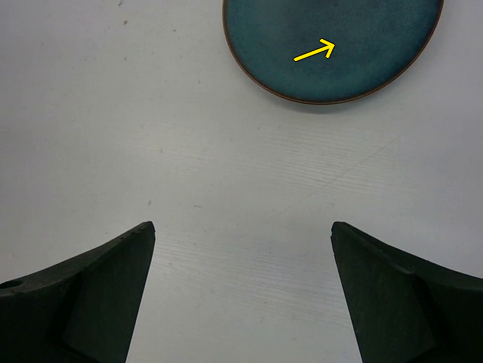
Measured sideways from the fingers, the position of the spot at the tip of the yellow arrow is 3.7 inches to the right.
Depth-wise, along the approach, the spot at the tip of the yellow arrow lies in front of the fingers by 9.0 inches.
